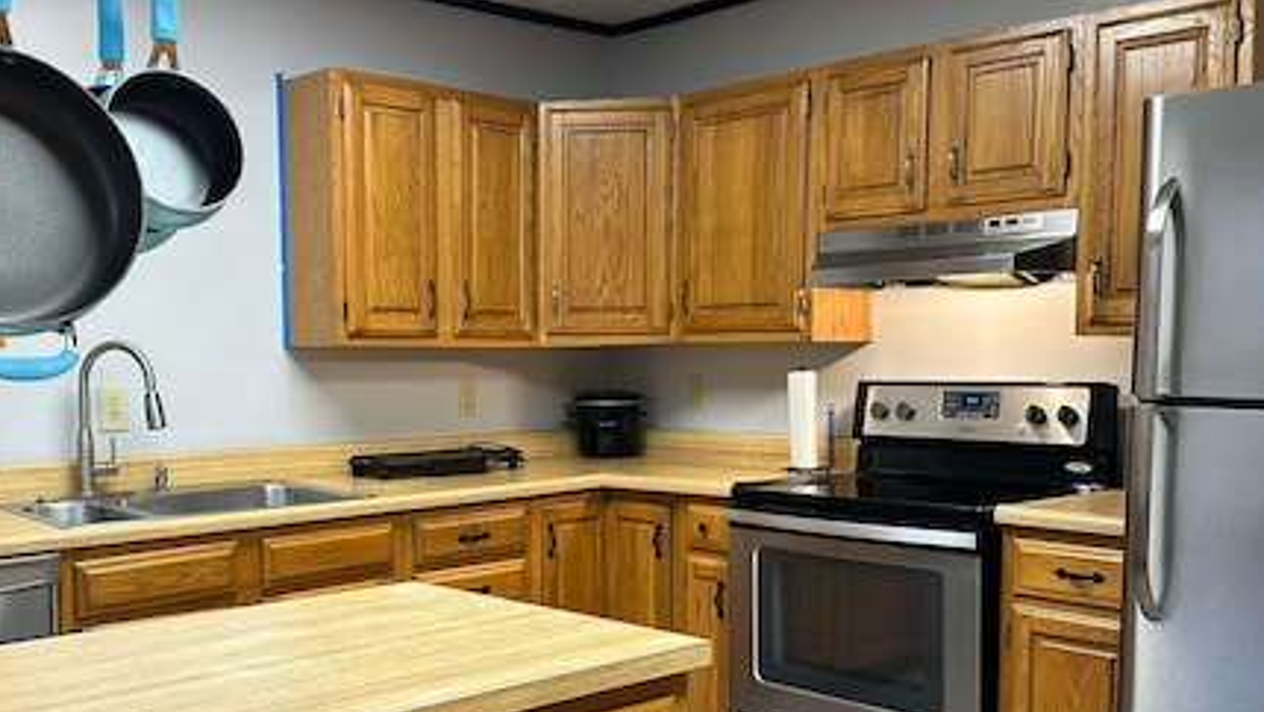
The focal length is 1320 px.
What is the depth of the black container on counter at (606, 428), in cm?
459.0
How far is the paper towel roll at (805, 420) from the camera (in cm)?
389.5
